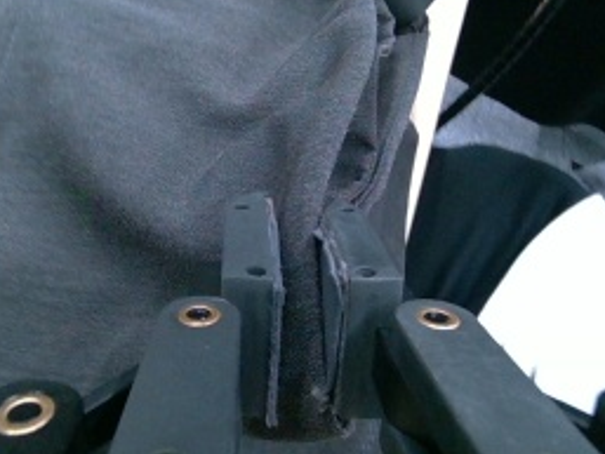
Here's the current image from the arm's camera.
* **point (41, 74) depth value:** 16.0 cm.
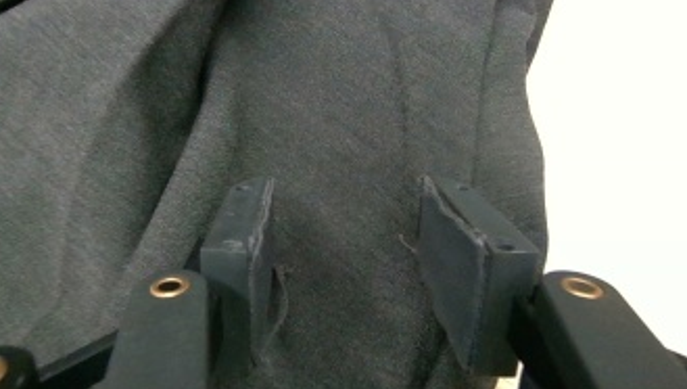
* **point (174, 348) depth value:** 5.6 cm.
